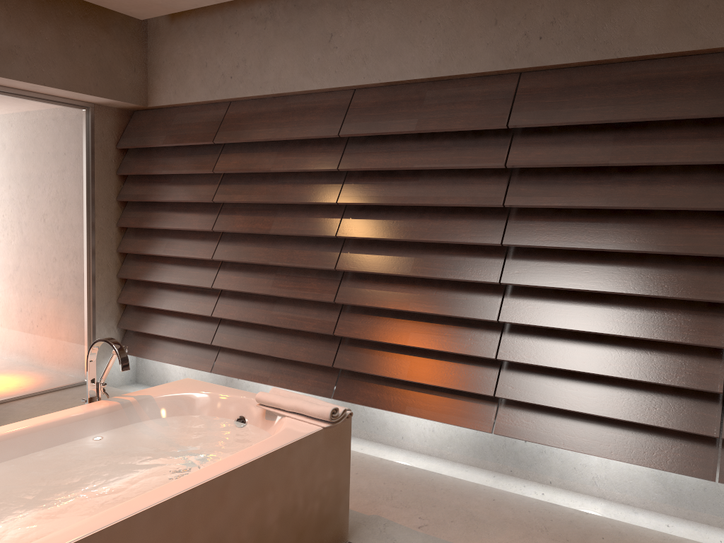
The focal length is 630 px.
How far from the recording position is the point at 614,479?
3012 millimetres

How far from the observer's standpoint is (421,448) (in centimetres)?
356

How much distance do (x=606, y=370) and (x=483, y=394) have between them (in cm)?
61

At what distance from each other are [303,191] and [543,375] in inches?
67.4

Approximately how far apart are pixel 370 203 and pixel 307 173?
21.8 inches

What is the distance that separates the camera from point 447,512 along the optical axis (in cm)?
270

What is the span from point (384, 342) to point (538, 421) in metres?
0.90

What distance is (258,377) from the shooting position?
3.97m

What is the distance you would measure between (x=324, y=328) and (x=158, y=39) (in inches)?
94.4

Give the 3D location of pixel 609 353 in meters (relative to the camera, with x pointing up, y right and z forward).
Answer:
(-0.37, 1.13, 2.87)

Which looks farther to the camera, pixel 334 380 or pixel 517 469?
pixel 334 380

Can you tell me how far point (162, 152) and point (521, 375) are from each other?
2901 millimetres

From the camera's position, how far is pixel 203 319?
430 cm

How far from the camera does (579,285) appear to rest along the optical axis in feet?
9.45

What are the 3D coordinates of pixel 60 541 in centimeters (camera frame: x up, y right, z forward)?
(-61, -68, 142)

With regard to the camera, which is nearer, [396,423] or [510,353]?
[510,353]

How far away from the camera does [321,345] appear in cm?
375

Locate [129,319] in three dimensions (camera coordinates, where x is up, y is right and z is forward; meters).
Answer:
(-0.35, -1.72, 4.66)

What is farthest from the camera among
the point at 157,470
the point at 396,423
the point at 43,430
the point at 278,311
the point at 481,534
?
the point at 278,311

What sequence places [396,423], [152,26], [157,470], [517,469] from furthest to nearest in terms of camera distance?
[152,26] > [396,423] > [517,469] > [157,470]

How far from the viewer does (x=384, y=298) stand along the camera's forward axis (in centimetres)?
346

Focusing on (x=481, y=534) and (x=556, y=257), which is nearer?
(x=481, y=534)

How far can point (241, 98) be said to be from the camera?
4054 millimetres
